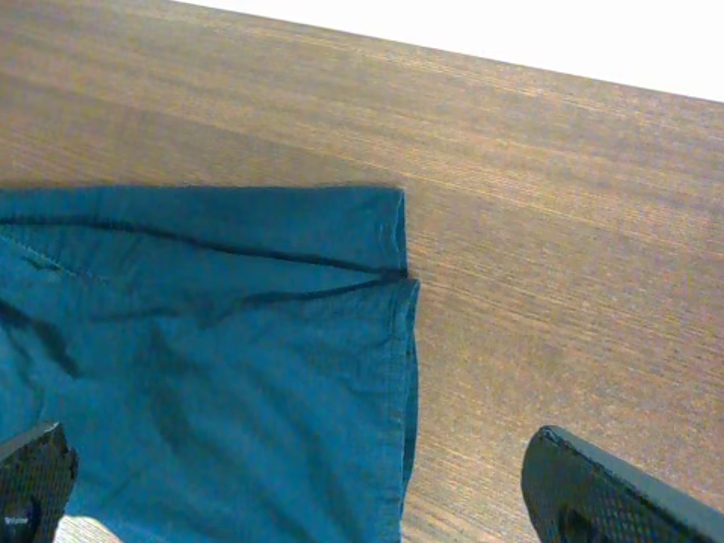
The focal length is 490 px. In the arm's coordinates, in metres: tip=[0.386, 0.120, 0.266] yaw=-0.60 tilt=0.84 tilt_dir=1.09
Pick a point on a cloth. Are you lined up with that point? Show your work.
Cloth: pixel (178, 319)
Spot straight below the gripper: (349, 471)
Gap right in the image ≈ -0.124 m
Gap up in the image ≈ 0.107 m
Image right, in the arm's axes = (cos(yaw), sin(yaw)) = (cos(-0.60), sin(-0.60)) = (0.825, -0.565)
Image up, in the arm's axes = (-sin(yaw), cos(yaw)) = (0.565, 0.825)
Move = gap right × image right + gap up × image up = -0.124 × (0.825, -0.565) + 0.107 × (0.565, 0.825) = (-0.042, 0.158) m
New position = tip + move = (0.386, 0.120) + (-0.042, 0.158) = (0.344, 0.278) m
Distance to move = √((-0.042)² + 0.158²) = 0.163 m
Lined up (within 0.02 m)? 0.163 ≥ 0.02, so no
